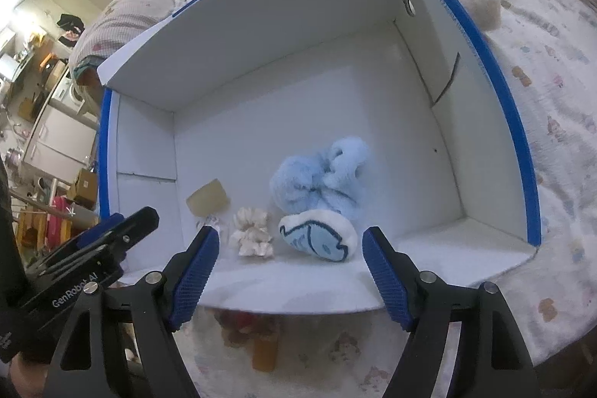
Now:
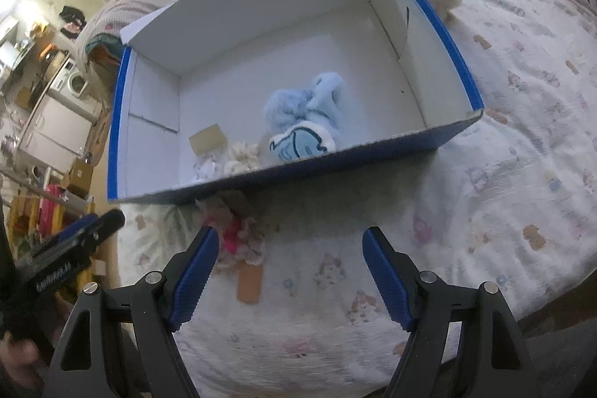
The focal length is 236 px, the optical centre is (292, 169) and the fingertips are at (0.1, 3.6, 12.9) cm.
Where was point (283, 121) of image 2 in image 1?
[295, 198]
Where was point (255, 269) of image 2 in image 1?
[270, 344]
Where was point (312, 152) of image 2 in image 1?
[331, 252]
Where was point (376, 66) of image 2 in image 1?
[405, 115]
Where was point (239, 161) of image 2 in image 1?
[245, 231]
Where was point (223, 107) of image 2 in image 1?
[223, 158]
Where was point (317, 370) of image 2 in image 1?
out of view
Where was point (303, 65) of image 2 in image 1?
[318, 110]
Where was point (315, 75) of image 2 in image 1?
[333, 138]
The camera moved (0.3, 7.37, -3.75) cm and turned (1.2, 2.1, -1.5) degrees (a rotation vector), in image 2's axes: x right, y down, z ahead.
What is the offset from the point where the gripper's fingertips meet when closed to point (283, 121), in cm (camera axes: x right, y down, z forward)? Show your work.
Match in image 1: (295, 198)
Lens distortion: small
With the camera's turn undone = (295, 198) rotated by (-1.2, -2.1, 1.5) degrees = (286, 203)
Shift in y = 203 − 121 = 82 px
Pixels from centre = 203 − 169 = 34 px
Depth = (focal length × move down − pixels from centre × move ahead) / shift = (236 × 7.37 − 34 × (-3.75)) / 82 = (1739.32 − (-127.5)) / 82 = 1866.82 / 82 = 22.8 cm
Right of the camera = (x − centre x) × depth / focal length = (283 − 292) × 22.8 / 236 = -0.9 cm
Down from the camera = (y − centre y) × depth / focal length = (121 − 169) × 22.8 / 236 = -4.6 cm
Offset = (right, down, depth) − fingertips = (-0.9, -4.6, 22.8) − (0.1, 3.6, 12.9) = (-1.0, -8.2, 9.9) cm
If I closed now, would that point be between the fingertips? no
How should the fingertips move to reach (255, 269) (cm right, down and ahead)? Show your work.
Match in image 1: (270, 344)
Lens distortion: too large to triangulate
Depth by eye ≈ 22.2 cm
Right of the camera ≈ -3.8 cm
Down from the camera ≈ 10.2 cm
Offset = (right, down, depth) − fingertips = (-3.8, 10.2, 22.2) − (0.1, 3.6, 12.9) = (-3.9, 6.6, 9.3) cm
If I closed now, would that point be between the fingertips? no
